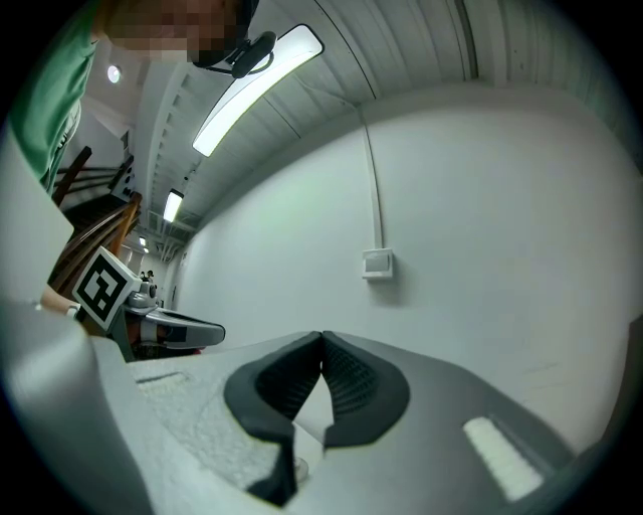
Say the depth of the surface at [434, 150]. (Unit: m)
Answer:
about 0.472 metres
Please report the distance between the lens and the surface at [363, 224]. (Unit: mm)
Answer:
about 541 millimetres
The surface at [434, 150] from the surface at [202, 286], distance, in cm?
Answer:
about 197.2 centimetres
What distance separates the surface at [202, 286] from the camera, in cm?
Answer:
about 125.3 centimetres
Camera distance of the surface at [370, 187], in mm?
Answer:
about 579 millimetres
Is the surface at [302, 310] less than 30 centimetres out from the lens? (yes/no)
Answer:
no
